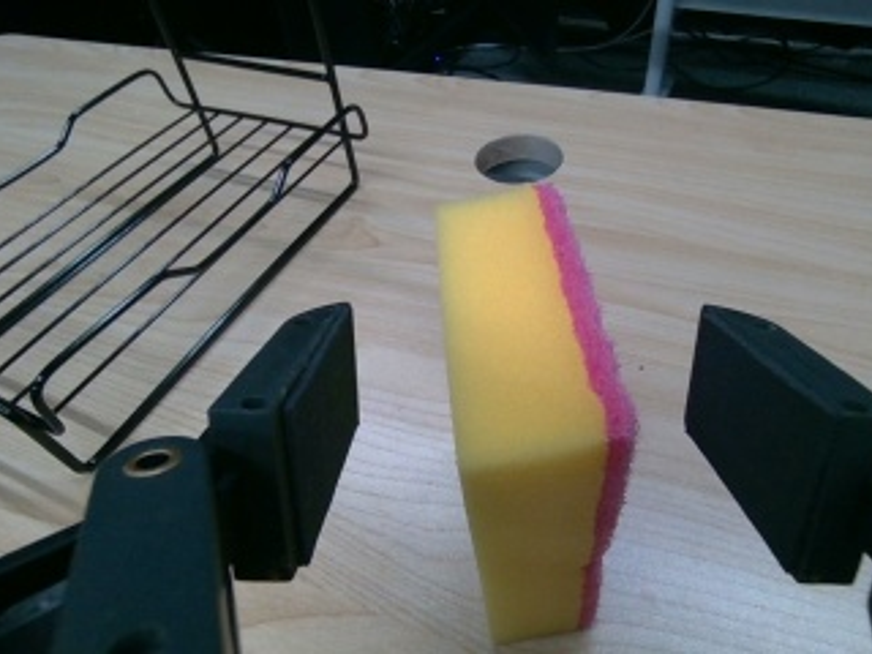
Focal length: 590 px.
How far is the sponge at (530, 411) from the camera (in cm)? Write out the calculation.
True span: about 2.9 cm
Edge pixels: (454, 424), (626, 395)
Apparent span = sqrt((626 - 454)^2 + (424 - 395)^2) = 174 px
Depth = focal length * true span / apparent span = 590 * 2.9 / 174 = 9.8 cm
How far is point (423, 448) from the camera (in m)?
0.219
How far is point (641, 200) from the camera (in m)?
0.305
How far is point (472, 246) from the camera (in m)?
0.127
